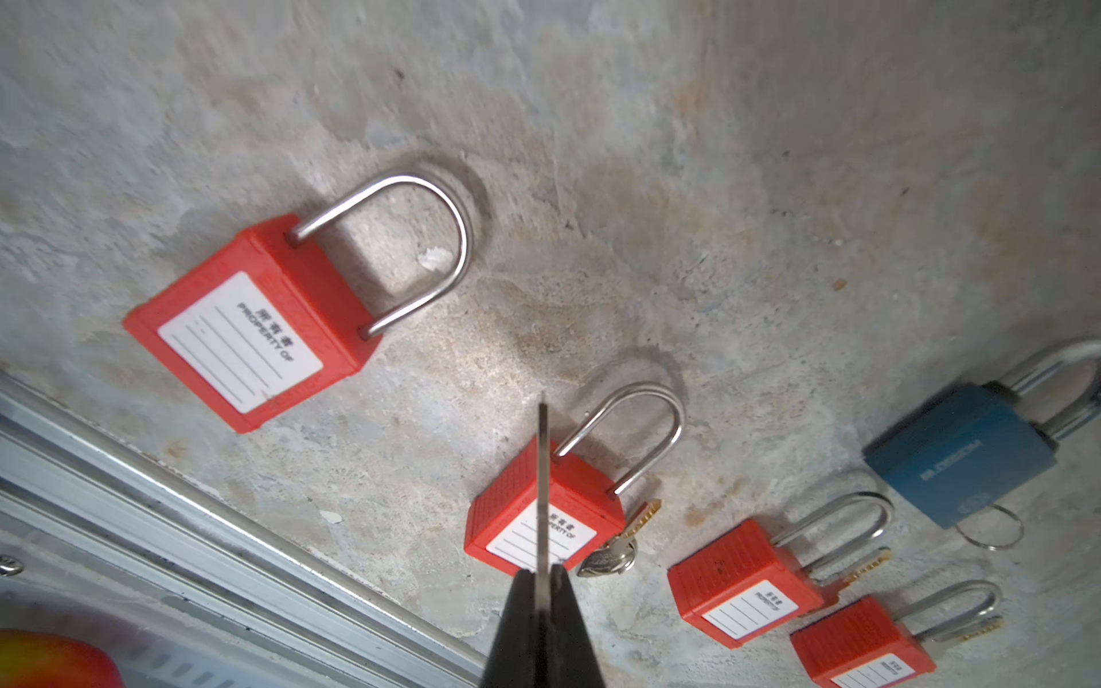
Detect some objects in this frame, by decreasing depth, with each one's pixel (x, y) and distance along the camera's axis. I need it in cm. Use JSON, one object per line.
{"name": "red padlock", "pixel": [861, 644], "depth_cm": 18.1}
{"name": "brass key", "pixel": [617, 555], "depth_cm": 16.9}
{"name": "red padlock", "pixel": [743, 585], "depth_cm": 15.0}
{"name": "red padlock", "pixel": [586, 509], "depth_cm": 12.7}
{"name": "red padlock", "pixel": [266, 323], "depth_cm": 9.6}

